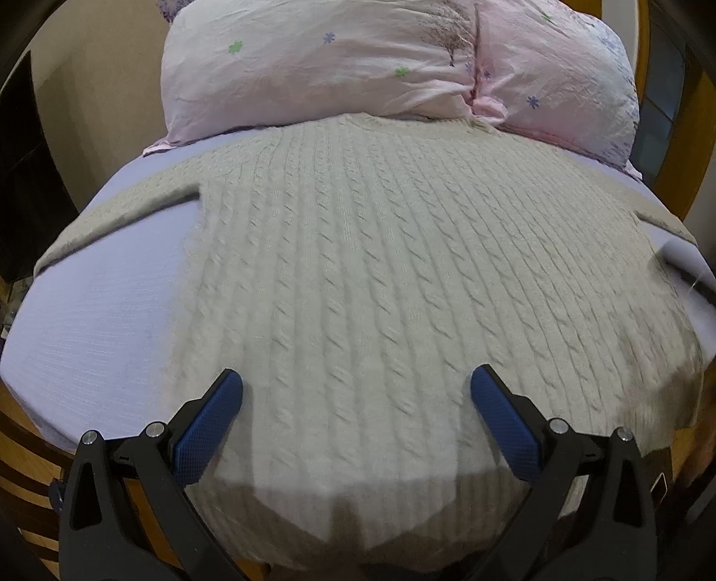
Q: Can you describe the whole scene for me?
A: A cream cable-knit sweater is spread out on a bed with a pale lavender sheet, its sleeves stretched to either side. Light pink pillows with small printed designs rest at the far end, and two dark gripper fingers with blue pads reach in from the bottom of the view.
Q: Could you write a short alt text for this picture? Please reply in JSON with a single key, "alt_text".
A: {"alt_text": "Two blue-padded gripper fingers in front of a cream knit sweater spread on a bed with pink patterned pillows"}
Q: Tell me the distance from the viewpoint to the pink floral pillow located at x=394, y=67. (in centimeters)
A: 27.5 centimeters.
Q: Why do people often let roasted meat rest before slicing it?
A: Resting helps the meat hold on to its juices, so less runs out when it is cut.
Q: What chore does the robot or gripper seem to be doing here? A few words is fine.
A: Folding or laying out a sweater
